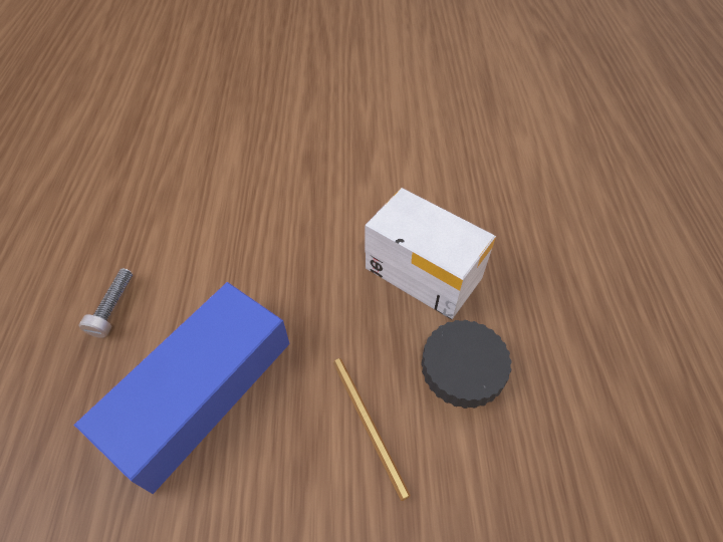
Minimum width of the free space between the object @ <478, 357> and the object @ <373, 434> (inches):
1.4
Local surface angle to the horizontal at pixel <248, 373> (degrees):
90
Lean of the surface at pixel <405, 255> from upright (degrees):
0
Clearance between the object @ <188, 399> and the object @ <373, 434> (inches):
1.1
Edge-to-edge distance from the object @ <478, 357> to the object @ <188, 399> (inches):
2.9
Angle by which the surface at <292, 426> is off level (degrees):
0
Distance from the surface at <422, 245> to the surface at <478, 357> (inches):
2.6
